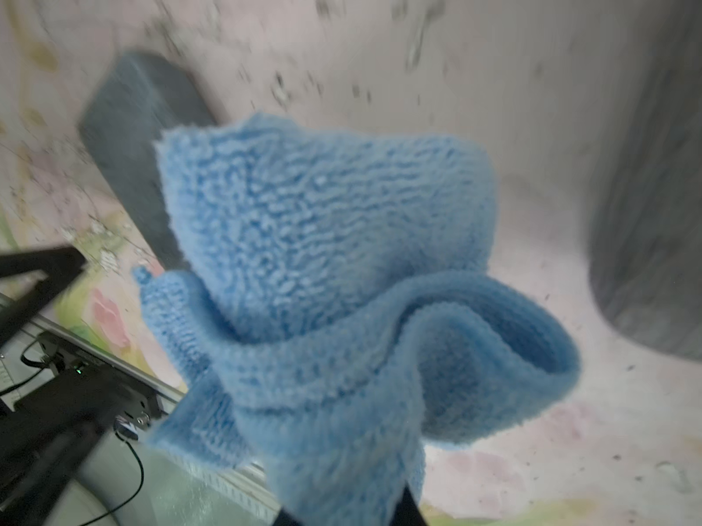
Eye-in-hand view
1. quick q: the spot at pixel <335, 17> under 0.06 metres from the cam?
no
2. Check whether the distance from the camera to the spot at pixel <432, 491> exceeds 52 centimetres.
no
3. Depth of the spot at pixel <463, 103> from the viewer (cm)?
about 11.9 centimetres
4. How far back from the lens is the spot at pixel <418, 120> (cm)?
about 12.7 centimetres
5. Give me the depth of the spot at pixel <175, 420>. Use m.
about 0.082 metres
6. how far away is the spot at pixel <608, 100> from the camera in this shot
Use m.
about 0.103 metres
